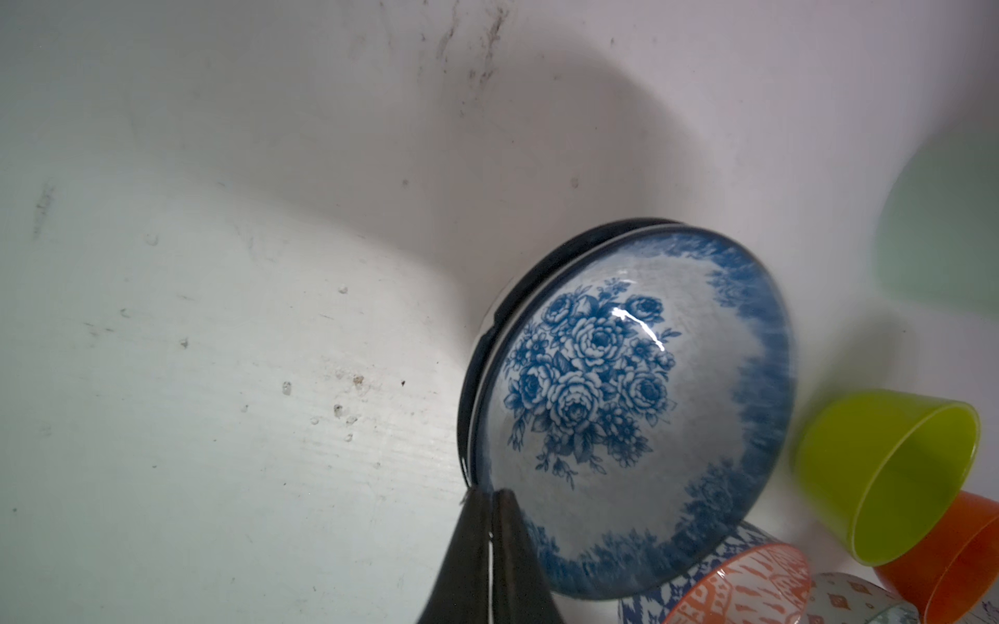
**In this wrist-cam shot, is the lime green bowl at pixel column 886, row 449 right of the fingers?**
Yes.

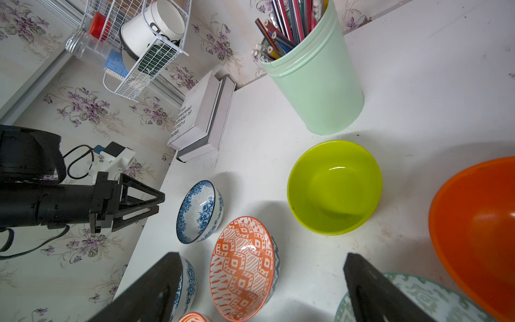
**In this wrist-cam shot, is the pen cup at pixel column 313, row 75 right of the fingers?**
Yes.

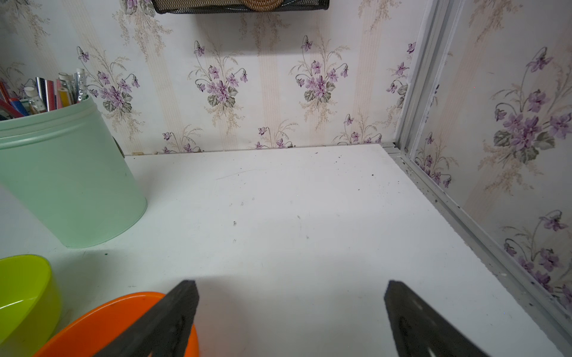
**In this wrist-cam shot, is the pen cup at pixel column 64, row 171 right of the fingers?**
No.

